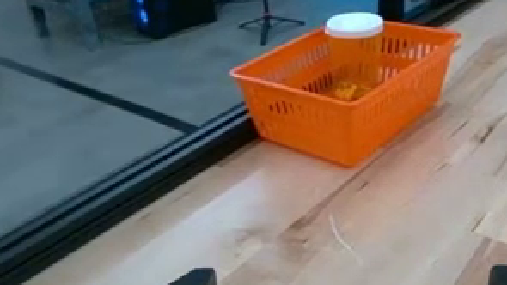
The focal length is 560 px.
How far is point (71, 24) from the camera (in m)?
3.548
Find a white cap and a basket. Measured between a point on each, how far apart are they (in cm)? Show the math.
White cap: at (354, 26), depth ≈ 42.7 cm
Basket: at (334, 129), depth ≈ 37.3 cm
Gap across the image ≈ 8.8 cm
Depth gap = 42.7 − 37.3 = 5.4 cm
Total distance = √(gap across the image² + depth gap²) = √(8.8² + 5.4²) = 10.3 cm
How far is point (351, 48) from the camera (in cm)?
44.1
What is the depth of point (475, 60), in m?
0.531
